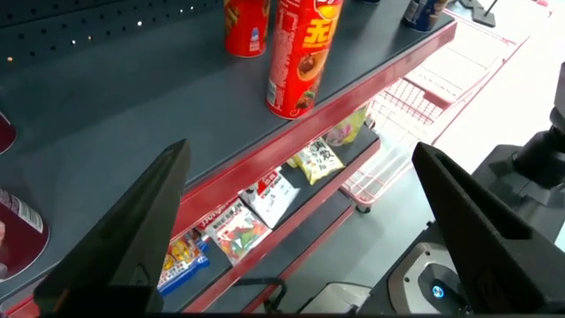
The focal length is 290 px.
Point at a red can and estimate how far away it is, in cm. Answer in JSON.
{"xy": [309, 17], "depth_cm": 28.9}
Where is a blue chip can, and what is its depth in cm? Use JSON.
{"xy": [422, 12], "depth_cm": 56.7}
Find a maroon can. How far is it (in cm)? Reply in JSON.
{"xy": [24, 229], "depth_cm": 22.8}
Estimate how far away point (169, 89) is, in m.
0.392
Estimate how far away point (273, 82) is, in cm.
36.5
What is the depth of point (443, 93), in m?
0.820
